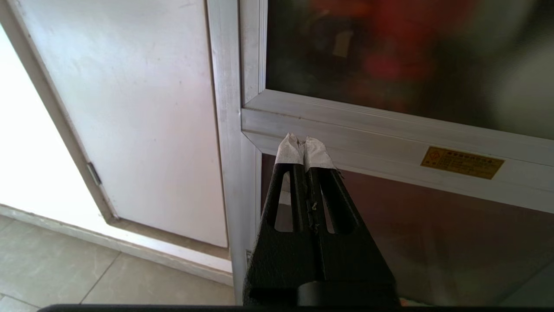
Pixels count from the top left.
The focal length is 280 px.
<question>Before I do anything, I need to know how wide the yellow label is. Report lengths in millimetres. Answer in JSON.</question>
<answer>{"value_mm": 30}</answer>
